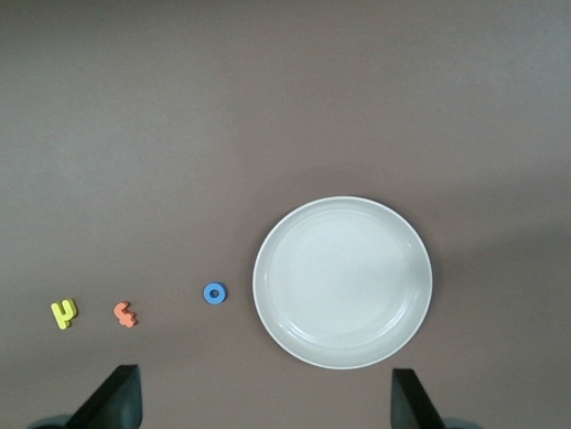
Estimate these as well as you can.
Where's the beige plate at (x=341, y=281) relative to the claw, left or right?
Going by the photo, right.
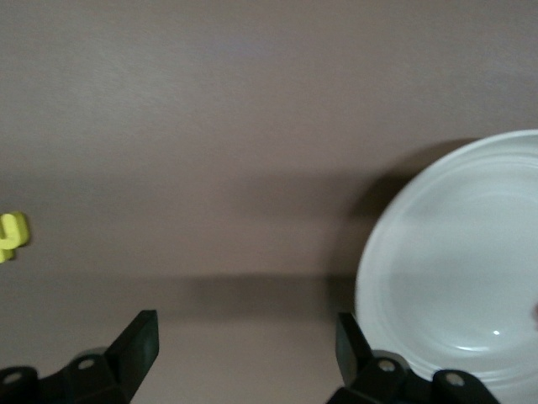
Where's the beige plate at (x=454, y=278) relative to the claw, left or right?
Going by the photo, right.
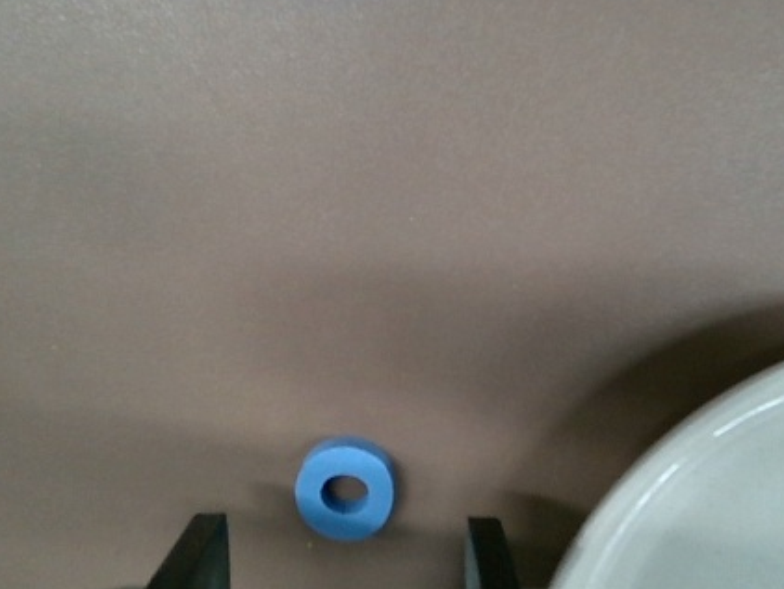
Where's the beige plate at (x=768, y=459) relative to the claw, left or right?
Going by the photo, right.
